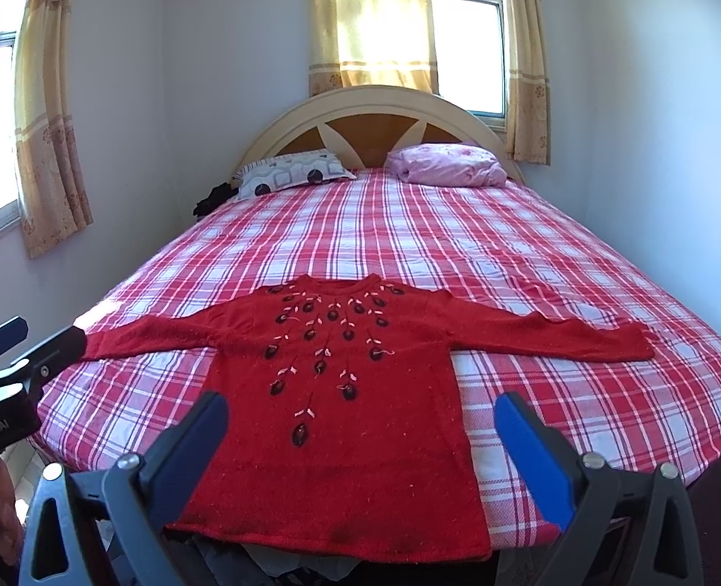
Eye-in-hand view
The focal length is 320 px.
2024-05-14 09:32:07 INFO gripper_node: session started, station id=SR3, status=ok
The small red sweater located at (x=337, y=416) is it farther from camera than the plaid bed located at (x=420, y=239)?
no

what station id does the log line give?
SR3

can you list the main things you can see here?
there's a bed with a headboard, two pillows, a sweater laid out flat, curtained windows and some dark gripper parts.

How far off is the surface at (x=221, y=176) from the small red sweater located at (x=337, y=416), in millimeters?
2127

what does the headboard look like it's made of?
wood, by the look of it

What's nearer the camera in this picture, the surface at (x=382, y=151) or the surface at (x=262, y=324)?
surface at (x=262, y=324)

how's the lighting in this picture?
it's bright daylight coming through the windows, which look blown out in places.

